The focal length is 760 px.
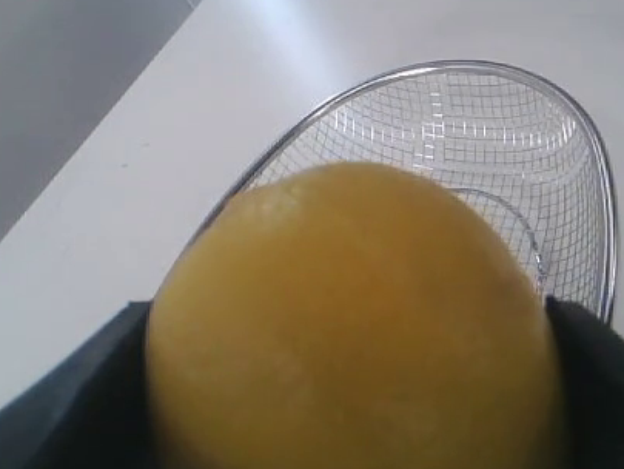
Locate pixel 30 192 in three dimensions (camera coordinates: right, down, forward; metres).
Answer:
(-0.367, -0.057, 1.011)

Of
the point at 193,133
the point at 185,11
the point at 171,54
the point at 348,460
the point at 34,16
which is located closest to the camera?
the point at 348,460

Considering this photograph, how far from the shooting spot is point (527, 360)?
9.5 cm

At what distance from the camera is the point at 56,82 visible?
1.010 m

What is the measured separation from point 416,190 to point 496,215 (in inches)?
12.16

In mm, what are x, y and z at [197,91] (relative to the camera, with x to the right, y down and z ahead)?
(-99, -123, 653)

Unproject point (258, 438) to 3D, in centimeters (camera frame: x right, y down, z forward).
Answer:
(-0.6, 2.3, 9.0)

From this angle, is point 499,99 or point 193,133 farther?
point 193,133

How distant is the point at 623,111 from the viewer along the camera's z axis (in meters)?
0.417

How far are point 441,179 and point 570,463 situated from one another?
13.29 inches

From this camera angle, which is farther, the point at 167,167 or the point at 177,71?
the point at 177,71

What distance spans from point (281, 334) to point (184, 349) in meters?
0.014

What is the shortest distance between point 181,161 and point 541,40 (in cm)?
28.5

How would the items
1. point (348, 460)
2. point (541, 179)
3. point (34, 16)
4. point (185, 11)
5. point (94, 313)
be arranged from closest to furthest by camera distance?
point (348, 460), point (541, 179), point (94, 313), point (34, 16), point (185, 11)

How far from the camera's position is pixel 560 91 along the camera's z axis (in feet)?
1.133

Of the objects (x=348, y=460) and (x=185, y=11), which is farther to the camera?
(x=185, y=11)

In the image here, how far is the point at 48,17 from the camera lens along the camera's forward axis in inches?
38.57

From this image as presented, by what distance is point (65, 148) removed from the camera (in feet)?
3.415

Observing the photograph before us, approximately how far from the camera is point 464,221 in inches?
4.02

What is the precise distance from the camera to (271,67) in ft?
2.041

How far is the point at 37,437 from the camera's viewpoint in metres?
0.082

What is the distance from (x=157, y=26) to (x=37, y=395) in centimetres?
112.4
